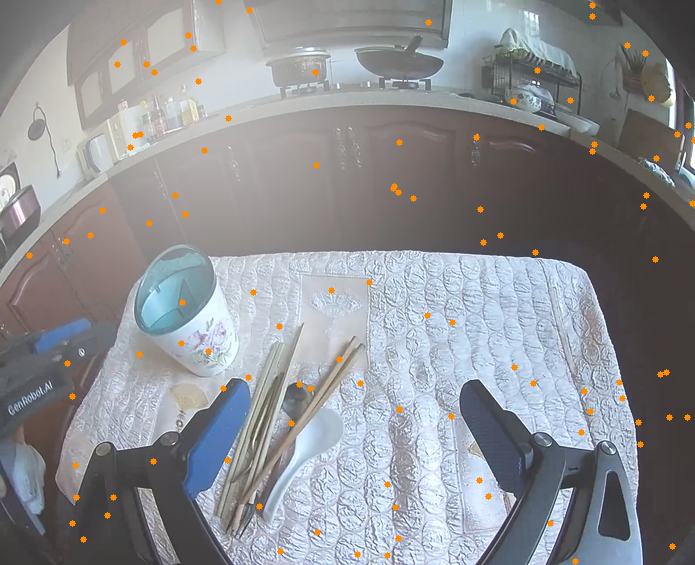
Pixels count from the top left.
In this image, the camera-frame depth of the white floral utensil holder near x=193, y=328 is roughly 25.5 cm.
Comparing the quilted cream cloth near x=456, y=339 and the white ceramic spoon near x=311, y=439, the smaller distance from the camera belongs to the white ceramic spoon.
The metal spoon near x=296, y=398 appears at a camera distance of 28.3 cm.
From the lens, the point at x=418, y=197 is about 86.1 cm away.
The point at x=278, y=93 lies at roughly 100.6 cm from the camera.
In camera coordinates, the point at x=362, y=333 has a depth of 34.9 cm.
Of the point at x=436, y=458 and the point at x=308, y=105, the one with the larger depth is the point at x=308, y=105.
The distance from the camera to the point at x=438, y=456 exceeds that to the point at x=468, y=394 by 13.7 cm.
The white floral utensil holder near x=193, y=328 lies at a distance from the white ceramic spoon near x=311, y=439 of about 17.4 cm.
